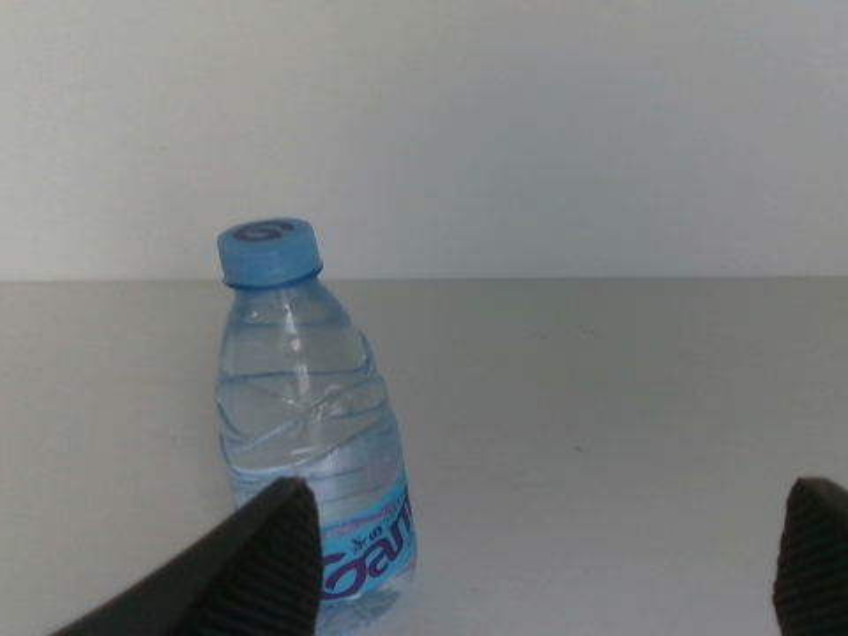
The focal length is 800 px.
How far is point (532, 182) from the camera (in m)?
0.581
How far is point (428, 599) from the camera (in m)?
0.341
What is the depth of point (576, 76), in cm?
54.2
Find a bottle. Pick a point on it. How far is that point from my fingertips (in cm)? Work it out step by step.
Where the fingertips would meet: pixel (553, 530), depth: about 11.9 cm
Bottle: pixel (306, 416), depth: about 27.4 cm
Forward = object depth - fingertip depth = 27.4 - 11.9 = 15.5 cm
Right of the fingertips: about -7.6 cm
Down from the fingertips: about 0.2 cm
Distance = sqrt(forward^2 + right^2 + down^2) = sqrt(15.5^2 + (-7.6)^2 + 0.2^2) = 17.3 cm
